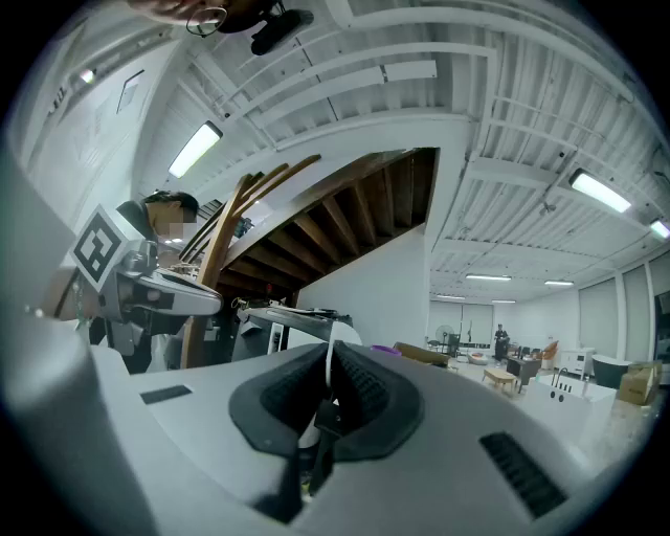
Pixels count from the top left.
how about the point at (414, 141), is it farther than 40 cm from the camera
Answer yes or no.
yes
